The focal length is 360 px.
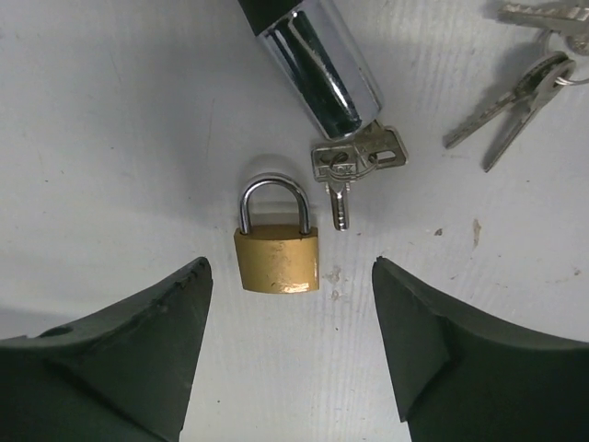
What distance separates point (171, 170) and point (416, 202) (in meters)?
0.104

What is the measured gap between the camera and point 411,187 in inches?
5.85

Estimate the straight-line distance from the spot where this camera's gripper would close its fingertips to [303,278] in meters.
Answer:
0.016

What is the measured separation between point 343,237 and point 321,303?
44 mm

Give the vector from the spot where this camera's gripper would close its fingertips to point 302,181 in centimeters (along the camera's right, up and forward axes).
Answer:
(0.4, 3.5, 0.1)

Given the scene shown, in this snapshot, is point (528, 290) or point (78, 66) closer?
point (78, 66)

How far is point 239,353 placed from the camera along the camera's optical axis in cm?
21.6

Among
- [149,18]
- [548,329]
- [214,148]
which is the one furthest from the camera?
[548,329]

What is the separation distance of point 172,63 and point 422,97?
0.296ft

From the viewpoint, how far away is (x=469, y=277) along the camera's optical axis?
0.571 ft

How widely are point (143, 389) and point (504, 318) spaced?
18.1 cm

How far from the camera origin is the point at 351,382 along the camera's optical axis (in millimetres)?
227

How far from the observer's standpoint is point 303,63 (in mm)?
104

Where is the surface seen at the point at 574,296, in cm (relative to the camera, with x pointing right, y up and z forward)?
(14.0, -3.7, 17.7)

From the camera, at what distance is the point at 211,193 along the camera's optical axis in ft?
0.510

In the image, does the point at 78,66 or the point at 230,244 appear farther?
the point at 230,244

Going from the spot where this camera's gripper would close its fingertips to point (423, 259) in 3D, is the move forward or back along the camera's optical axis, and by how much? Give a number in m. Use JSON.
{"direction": "forward", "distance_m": 0.020}

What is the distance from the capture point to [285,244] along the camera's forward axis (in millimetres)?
153

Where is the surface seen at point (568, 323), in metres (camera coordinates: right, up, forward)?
(0.144, -0.053, 0.188)

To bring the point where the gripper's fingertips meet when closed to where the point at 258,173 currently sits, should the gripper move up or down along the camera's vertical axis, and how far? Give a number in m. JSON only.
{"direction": "up", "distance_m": 0.038}

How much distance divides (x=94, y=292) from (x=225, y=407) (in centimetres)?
12.5

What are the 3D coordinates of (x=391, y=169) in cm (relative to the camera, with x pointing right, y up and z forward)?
(3.9, 2.2, 14.4)

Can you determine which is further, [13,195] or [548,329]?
[548,329]

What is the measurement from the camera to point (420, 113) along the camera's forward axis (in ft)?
0.431

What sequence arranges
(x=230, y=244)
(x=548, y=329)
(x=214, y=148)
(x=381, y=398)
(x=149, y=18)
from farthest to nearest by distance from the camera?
(x=381, y=398)
(x=548, y=329)
(x=230, y=244)
(x=214, y=148)
(x=149, y=18)

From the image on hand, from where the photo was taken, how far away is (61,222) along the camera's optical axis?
16.8 cm

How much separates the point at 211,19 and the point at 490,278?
6.49 inches
